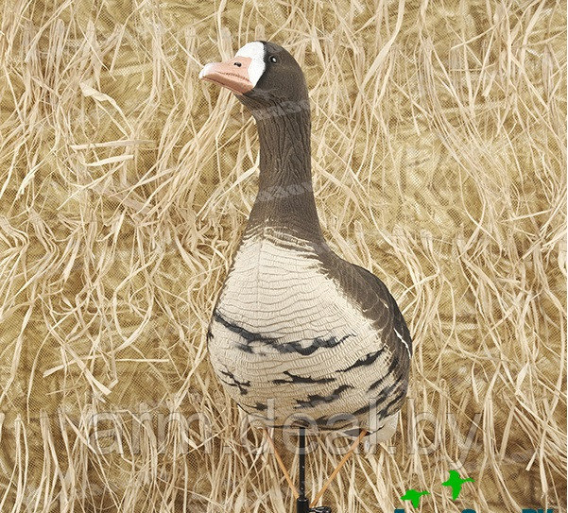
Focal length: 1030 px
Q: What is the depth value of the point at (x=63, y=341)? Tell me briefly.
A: 1.68 m.
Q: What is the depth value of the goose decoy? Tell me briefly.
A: 1.23 m.
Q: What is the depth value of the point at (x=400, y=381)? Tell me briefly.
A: 1.32 m.
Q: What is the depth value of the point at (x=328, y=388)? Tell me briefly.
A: 1.24 m.
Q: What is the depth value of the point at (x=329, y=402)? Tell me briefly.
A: 1.25 m.
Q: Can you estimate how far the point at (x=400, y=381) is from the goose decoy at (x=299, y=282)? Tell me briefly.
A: Just about 0.21 m.
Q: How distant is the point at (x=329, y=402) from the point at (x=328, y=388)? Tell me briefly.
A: Around 0.02 m, point to point.
